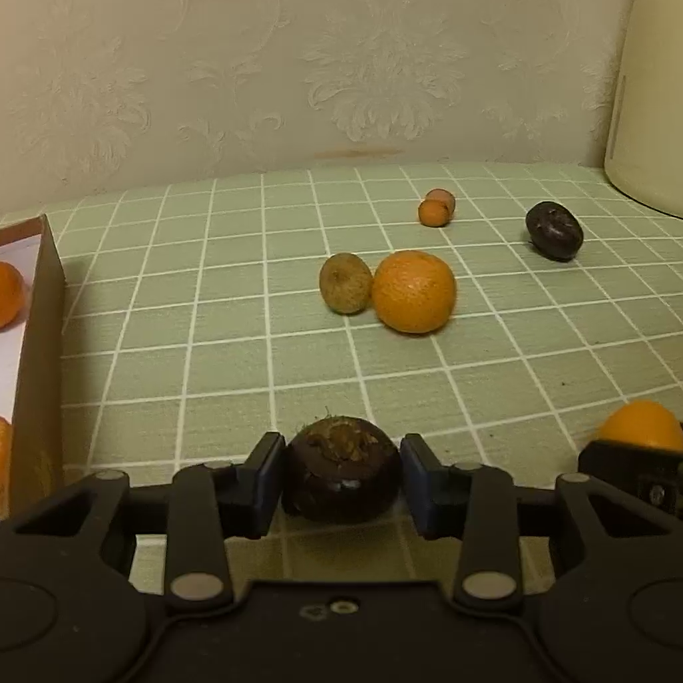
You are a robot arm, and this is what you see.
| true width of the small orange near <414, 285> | 0.04 m |
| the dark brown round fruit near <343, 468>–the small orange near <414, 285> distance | 0.10 m |
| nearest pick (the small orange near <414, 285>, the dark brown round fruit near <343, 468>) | The dark brown round fruit |
